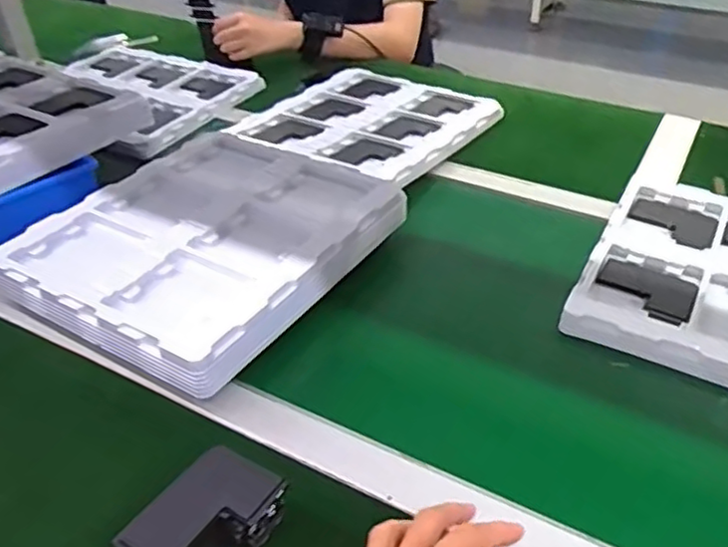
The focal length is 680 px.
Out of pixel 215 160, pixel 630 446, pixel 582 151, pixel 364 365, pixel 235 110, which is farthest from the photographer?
pixel 235 110

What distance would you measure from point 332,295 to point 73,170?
0.33m

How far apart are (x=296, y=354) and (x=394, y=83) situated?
1.792 feet

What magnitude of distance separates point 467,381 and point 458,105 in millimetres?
483

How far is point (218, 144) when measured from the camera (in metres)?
0.81

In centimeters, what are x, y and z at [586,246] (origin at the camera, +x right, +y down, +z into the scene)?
(23.3, -2.8, 70.0)

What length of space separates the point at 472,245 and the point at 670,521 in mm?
328

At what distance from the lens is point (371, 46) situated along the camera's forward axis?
1144mm

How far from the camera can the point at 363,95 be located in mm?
1012

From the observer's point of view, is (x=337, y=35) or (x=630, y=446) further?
(x=337, y=35)

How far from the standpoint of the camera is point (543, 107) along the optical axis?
99.9cm

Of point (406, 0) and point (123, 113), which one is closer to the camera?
point (123, 113)

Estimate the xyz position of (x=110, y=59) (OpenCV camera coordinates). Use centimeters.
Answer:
(-42.0, -35.5, 114.3)

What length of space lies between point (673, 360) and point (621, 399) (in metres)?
0.06

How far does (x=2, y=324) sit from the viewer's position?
64.4cm

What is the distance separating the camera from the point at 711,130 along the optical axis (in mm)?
933

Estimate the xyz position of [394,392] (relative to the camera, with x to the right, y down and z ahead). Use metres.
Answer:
(0.031, 0.117, 0.666)

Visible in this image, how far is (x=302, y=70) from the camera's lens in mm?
1105

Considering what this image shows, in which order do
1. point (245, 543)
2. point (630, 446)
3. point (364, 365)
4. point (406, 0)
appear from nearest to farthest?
point (245, 543)
point (630, 446)
point (364, 365)
point (406, 0)

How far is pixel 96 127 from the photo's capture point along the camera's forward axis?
79.4cm

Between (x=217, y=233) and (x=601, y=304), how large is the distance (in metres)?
0.37

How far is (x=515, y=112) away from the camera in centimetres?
97.9

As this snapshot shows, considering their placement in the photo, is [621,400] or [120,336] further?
[621,400]
